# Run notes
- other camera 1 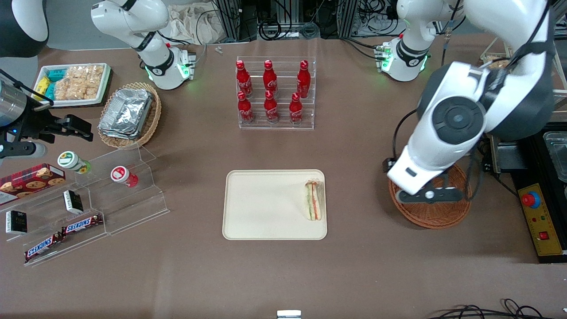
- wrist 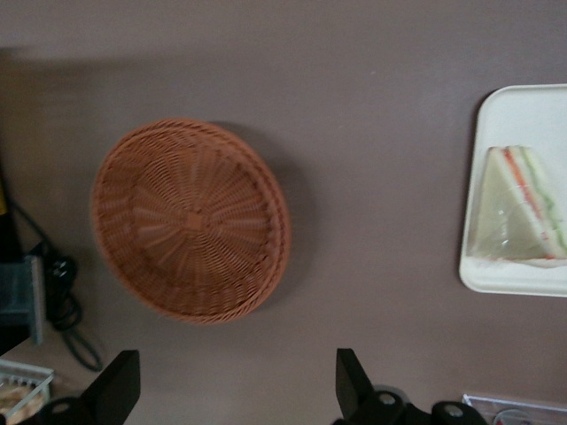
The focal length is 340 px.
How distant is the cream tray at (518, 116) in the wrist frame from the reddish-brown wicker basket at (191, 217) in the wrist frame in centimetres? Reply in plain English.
Looks like 44.8cm.
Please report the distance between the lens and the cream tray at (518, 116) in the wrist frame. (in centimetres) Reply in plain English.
The depth is 41.3cm.
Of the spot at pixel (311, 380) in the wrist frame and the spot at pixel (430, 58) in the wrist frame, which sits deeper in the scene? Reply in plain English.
The more distant is the spot at pixel (311, 380) in the wrist frame.
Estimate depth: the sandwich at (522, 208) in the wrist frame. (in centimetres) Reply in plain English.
Roughly 43.3cm from the viewpoint.
